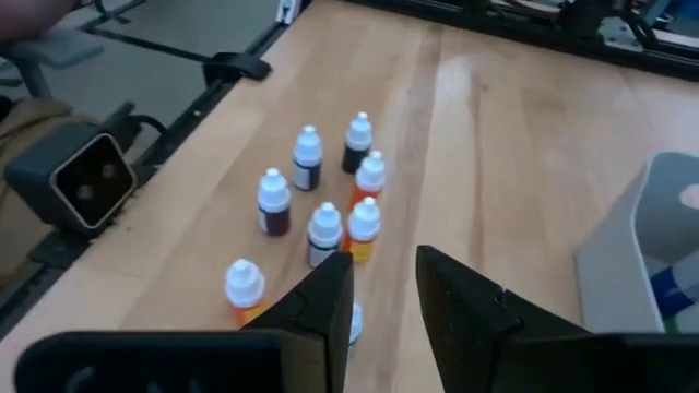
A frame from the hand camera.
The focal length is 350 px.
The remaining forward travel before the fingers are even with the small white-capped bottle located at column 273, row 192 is 0.090 m.
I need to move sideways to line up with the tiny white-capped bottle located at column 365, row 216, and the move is 0.003 m to the left.
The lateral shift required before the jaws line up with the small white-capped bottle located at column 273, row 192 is 0.054 m to the left.
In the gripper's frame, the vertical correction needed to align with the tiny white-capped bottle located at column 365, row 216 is 0.021 m down.
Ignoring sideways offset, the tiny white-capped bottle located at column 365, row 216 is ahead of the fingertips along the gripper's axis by 0.080 m.
